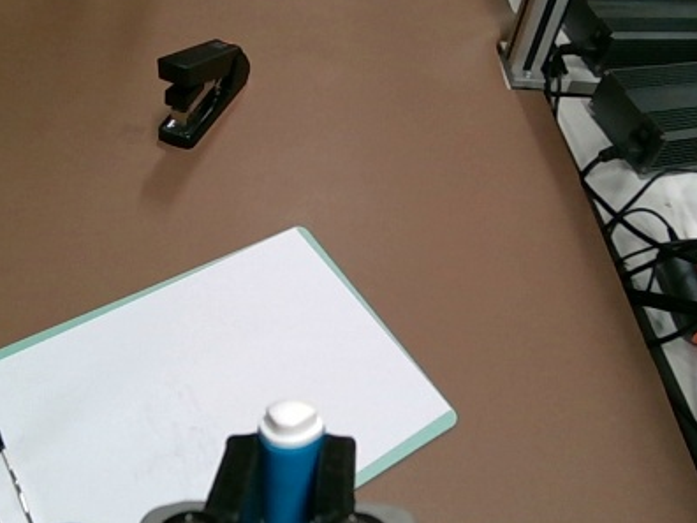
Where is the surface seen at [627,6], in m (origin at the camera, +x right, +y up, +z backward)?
(0.355, 0.325, -0.854)

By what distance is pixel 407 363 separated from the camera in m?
0.54

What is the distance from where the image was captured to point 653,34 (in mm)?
816

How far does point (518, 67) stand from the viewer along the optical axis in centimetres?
81.0

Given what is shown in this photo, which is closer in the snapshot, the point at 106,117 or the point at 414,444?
the point at 414,444

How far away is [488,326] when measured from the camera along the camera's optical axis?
570 millimetres

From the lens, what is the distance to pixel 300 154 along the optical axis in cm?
67.5

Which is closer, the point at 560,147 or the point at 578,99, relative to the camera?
the point at 560,147

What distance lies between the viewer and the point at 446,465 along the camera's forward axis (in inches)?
19.16

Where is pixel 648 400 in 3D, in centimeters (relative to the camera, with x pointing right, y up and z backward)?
(23.7, -11.0, -54.5)

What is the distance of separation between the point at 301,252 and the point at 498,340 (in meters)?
0.18

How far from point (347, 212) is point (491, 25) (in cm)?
41.0

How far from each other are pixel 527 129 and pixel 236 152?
0.32m

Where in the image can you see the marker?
[287, 513]

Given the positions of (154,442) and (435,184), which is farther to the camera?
(435,184)

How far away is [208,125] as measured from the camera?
68.3 cm

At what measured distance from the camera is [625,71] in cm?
75.1

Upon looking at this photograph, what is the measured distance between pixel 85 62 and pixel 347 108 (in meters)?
0.29
